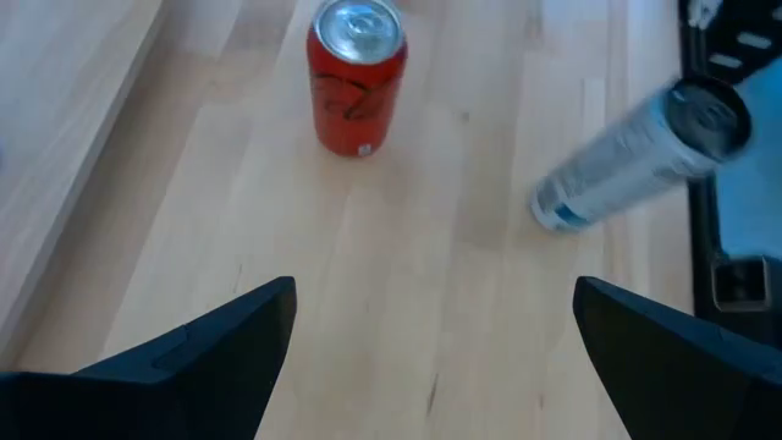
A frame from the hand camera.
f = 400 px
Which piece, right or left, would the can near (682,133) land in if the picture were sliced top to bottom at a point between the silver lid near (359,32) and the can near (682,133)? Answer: right
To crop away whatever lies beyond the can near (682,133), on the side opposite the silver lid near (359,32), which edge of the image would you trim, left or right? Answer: right
